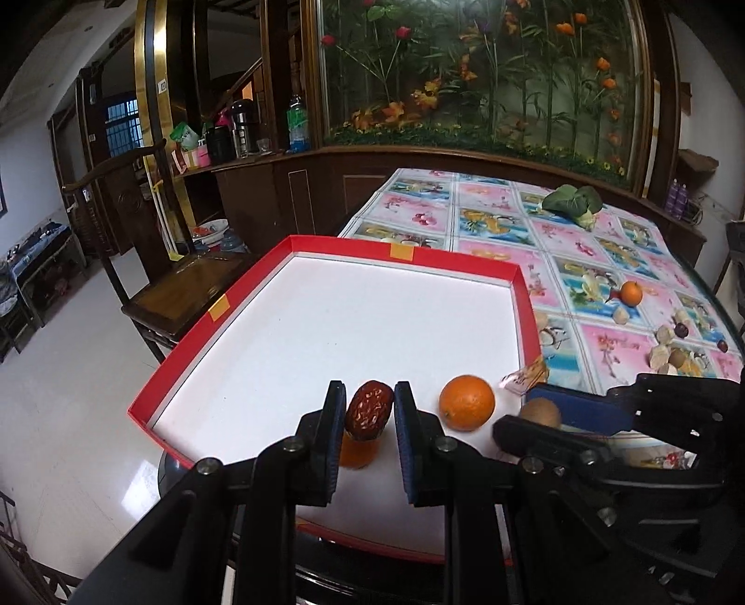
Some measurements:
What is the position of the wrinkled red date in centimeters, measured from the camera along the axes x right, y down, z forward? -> [0.0, 3.8, 10.9]
